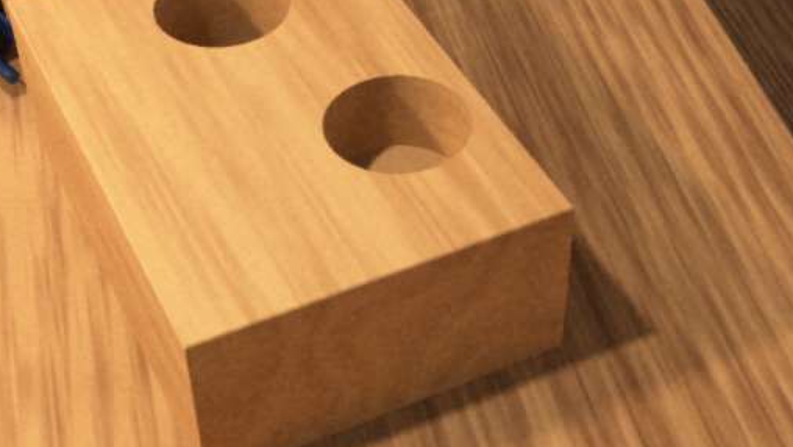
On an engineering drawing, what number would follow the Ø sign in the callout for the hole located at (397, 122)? 1.6 inches.
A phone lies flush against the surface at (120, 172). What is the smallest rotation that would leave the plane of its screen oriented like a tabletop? 0 degrees.
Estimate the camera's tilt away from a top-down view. 46 degrees.
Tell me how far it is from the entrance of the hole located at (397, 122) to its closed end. 1.0 inches.
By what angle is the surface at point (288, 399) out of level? 90 degrees.
